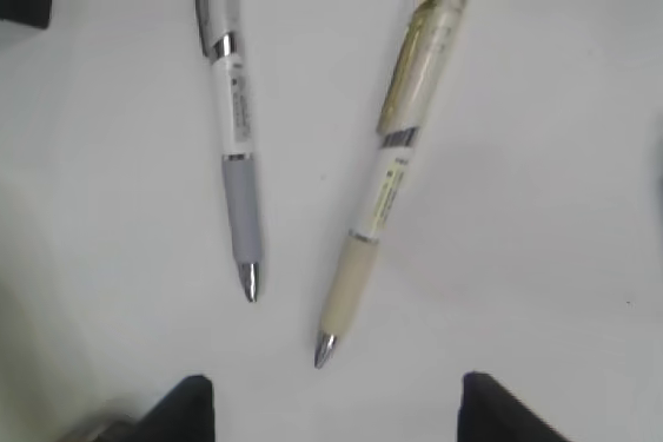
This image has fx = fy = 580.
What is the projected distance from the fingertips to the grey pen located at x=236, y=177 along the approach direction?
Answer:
It's 11.0 centimeters.
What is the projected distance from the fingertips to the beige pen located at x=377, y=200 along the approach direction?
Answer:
It's 10.1 centimeters.
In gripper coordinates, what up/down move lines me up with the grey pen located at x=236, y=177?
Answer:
You'd move 2.6 centimeters up.
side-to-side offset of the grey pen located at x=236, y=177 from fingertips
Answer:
My estimate is 3.6 centimeters to the left.
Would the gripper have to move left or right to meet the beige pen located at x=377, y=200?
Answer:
Right, that's it.
